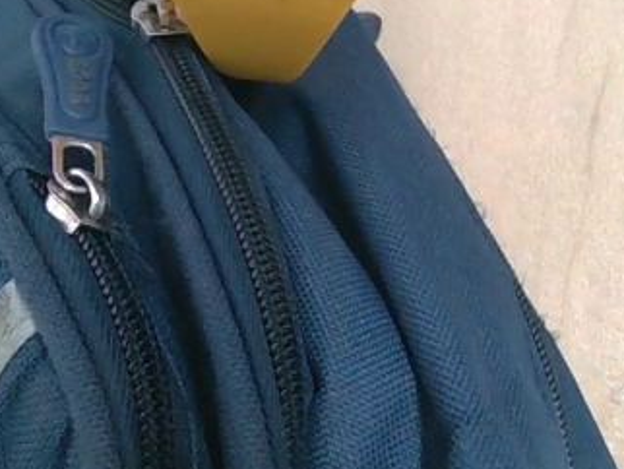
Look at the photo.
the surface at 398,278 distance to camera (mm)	110
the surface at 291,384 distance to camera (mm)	97
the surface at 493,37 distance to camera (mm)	240
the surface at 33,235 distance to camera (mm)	98
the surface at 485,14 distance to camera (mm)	244
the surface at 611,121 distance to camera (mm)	217
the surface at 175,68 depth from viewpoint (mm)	111
